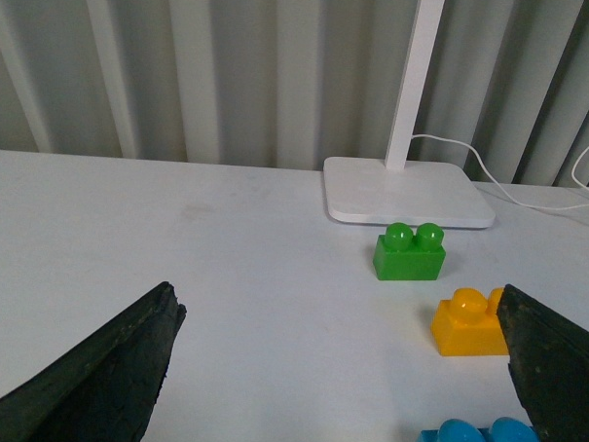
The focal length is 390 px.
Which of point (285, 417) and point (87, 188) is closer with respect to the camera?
point (285, 417)

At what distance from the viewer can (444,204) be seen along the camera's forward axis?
0.509 metres

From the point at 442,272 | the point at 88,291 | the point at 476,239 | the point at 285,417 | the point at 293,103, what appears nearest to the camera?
the point at 285,417

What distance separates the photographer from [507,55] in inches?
22.39

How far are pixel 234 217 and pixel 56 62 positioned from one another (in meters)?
0.397

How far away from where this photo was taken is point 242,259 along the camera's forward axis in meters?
0.427

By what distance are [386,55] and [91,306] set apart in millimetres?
510

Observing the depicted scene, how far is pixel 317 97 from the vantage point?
0.591m

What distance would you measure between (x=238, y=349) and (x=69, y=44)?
0.553 meters

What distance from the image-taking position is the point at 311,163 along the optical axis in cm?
64.8

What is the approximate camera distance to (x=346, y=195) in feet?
1.700

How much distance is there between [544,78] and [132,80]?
1.996 feet

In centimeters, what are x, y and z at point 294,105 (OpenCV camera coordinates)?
(0.0, -17.9, 60.6)

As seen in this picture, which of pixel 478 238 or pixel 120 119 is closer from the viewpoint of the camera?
pixel 478 238

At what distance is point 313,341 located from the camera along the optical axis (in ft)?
1.102

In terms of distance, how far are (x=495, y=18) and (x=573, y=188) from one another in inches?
11.62

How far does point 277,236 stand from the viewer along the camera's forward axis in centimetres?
46.7

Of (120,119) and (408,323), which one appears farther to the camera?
(120,119)

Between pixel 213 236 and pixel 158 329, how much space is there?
0.381 metres

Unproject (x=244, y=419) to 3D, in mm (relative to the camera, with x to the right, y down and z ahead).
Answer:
(-35, 141, 274)

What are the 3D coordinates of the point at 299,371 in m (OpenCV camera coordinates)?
(0.004, 0.121, 0.310)

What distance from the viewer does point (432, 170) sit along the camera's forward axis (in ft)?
1.952

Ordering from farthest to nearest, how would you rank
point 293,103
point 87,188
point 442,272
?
point 293,103
point 87,188
point 442,272
